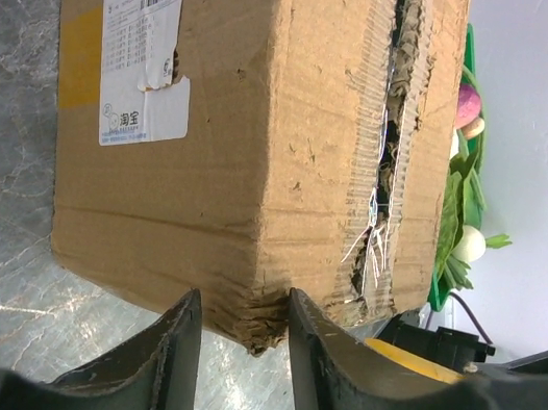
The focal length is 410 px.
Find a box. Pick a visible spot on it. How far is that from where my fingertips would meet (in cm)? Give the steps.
Where the fingertips would meet: pixel (242, 300), depth ≈ 14.9 cm
Box: pixel (220, 172), depth ≈ 14.1 cm
Ahead = object depth - fingertip depth = 14.1 - 14.9 = -0.8 cm
Right of the fingertips ≈ -0.8 cm
Down from the fingertips ≈ -4.5 cm
Distance = sqrt(ahead^2 + right^2 + down^2) = sqrt((-0.8)^2 + (-0.8)^2 + (-4.5)^2) = 4.6 cm
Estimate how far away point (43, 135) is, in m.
0.239
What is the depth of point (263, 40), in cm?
12.7
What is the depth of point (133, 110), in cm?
17.9
